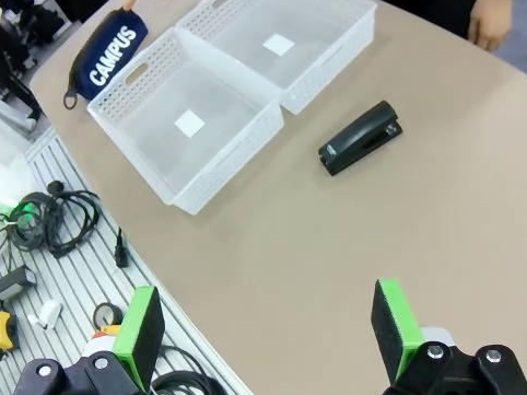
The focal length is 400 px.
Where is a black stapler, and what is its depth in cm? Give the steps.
Pixel: (376, 127)
Endpoints: (323, 162), (395, 114)
Span in pixels = sqrt((395 - 323)**2 + (162 - 114)**2) = 87 px
True span ~ 11.4 cm
Depth = focal length * true span / span in pixels = 400 * 11.4 / 87 = 52.4 cm
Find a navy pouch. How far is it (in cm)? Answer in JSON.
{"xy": [116, 39], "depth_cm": 76.2}
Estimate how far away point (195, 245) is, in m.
0.547
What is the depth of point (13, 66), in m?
2.579
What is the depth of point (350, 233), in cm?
48.9
